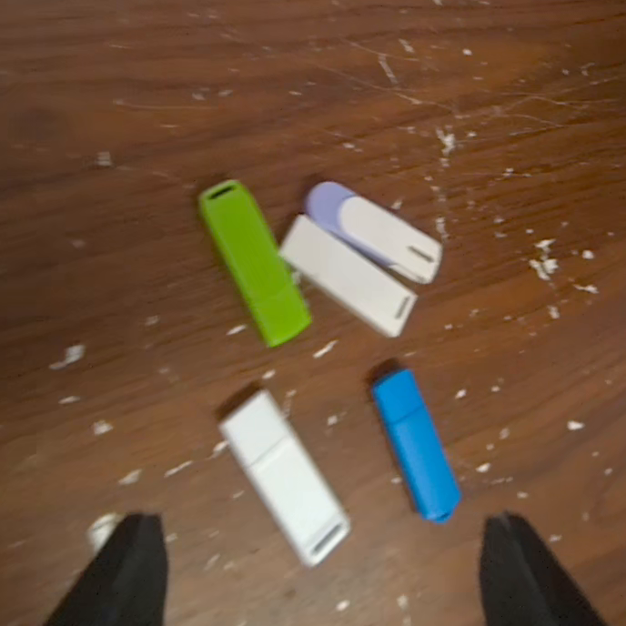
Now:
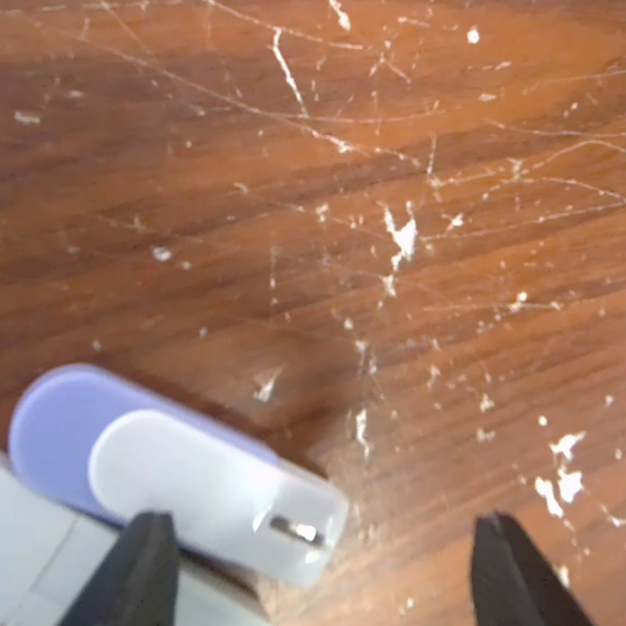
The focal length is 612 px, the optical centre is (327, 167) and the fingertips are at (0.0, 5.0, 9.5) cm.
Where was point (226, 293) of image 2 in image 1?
[375, 162]
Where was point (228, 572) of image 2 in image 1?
[392, 271]
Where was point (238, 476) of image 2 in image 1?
[395, 229]
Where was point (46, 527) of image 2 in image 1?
[325, 242]
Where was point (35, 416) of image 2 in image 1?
[317, 197]
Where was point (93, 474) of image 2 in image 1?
[341, 221]
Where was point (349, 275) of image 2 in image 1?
[426, 156]
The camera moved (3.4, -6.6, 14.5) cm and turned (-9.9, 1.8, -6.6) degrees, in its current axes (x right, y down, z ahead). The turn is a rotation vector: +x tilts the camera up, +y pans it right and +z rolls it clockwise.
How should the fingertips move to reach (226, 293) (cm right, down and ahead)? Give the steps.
Same point in image 1: (375, 162)
Lens distortion: small
Without the rotation = (375, 162) rotated by (9.9, -1.8, 6.6) degrees = (363, 60)
Parallax in y = 60 − 293 = -233 px
Pixels from centre = 60 − 167 = -107 px
Depth = (focal length × move down − pixels from centre × move ahead) ÷ parallax = (612 × (-6.6) − (-107) × 14.5) ÷ (-233) = (-4039.2 − (-1551.5)) ÷ (-233) = -2487.7 ÷ (-233) = 10.7 cm
Right of the camera ≈ -1.8 cm
Down from the camera ≈ 2.0 cm
Offset = (right, down, depth) − fingertips = (-1.8, 2.0, 10.7) − (0.0, 5.0, 9.5) = (-1.8, -3.0, 1.2) cm
Between the fingers? no
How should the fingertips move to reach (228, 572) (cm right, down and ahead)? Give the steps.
Same point in image 1: (392, 271)
Lens distortion: small
Without the rotation = (392, 271) rotated by (9.9, -1.8, 6.6) degrees = (366, 170)
Parallax in y = 170 − 572 = -402 px
Pixels from centre = 170 − 167 = 3 px
Depth = (focal length × move down − pixels from centre × move ahead) ÷ parallax = (612 × (-6.6) − 3 × 14.5) ÷ (-402) = (-4039.2 − 43.5) ÷ (-402) = -4082.7 ÷ (-402) = 10.2 cm
Right of the camera ≈ -1.6 cm
Down from the camera ≈ 6.3 cm
Offset = (right, down, depth) − fingertips = (-1.6, 6.3, 10.2) − (0.0, 5.0, 9.5) = (-1.6, 1.3, 0.7) cm
Between the fingers? maybe
